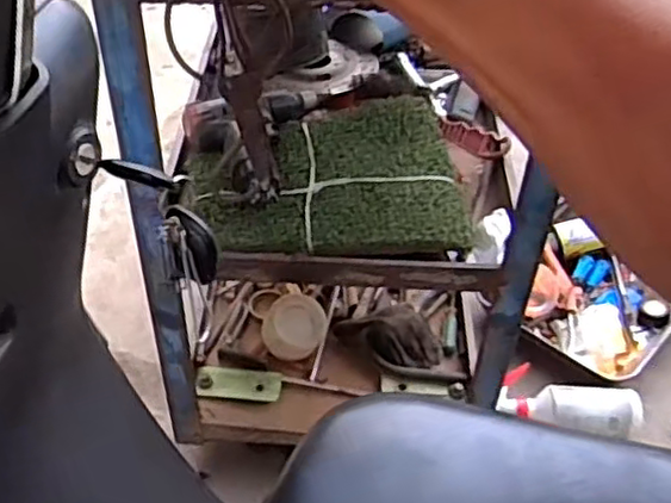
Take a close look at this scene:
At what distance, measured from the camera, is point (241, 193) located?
826 millimetres

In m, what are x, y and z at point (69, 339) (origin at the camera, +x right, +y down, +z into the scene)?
(-0.171, 0.056, 0.497)

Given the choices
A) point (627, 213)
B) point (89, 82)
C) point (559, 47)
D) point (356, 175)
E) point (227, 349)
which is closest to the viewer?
point (559, 47)

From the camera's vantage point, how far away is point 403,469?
0.360 metres

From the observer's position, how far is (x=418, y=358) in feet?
3.576

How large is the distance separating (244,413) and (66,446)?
1.752 ft

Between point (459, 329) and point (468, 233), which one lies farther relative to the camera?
point (459, 329)

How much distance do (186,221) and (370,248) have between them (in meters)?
0.428

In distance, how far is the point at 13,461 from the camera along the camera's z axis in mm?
450

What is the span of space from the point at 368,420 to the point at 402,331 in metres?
0.708

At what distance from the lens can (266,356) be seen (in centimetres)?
110.5

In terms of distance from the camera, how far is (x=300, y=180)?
0.857 metres

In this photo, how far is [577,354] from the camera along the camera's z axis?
1221 mm

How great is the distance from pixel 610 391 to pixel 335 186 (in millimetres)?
538

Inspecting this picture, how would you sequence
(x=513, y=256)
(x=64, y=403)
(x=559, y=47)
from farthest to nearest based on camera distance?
(x=513, y=256)
(x=64, y=403)
(x=559, y=47)

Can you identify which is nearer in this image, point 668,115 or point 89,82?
point 668,115

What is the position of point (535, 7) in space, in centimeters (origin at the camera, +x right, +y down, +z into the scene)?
(5.9, -7.2, 23.0)

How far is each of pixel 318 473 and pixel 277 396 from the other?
69.2 cm

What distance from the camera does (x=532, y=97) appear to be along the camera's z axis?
0.253 meters

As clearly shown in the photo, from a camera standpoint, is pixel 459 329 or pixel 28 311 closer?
pixel 28 311

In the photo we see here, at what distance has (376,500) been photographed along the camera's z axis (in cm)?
35.2

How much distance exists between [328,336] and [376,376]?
99mm

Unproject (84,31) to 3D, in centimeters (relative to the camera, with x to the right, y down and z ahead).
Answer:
(-11.7, -10.2, 35.9)
